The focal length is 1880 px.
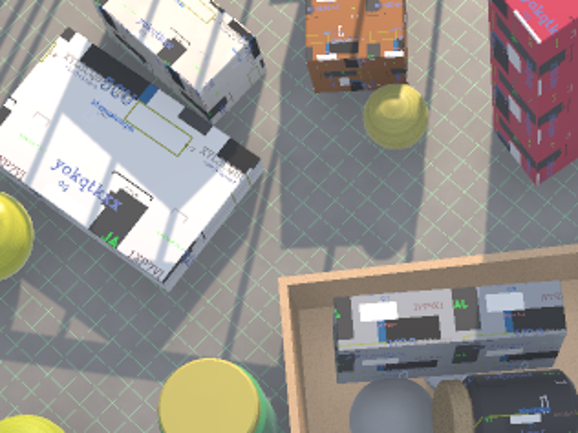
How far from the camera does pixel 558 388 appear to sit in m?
1.358

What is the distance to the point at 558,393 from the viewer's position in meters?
1.355

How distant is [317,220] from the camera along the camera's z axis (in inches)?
59.29

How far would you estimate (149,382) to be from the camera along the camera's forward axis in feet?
4.857

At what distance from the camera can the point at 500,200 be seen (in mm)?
1493

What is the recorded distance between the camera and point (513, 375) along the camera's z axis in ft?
4.485

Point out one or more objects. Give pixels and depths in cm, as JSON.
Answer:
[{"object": "ball", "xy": [392, 421], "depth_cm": 137.8}]
